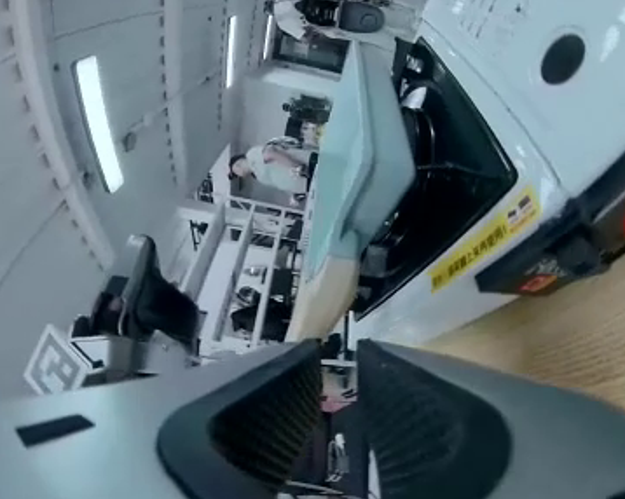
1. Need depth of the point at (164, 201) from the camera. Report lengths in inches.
roughly 155.3 inches
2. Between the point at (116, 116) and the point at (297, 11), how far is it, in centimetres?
roughly 211.5 centimetres
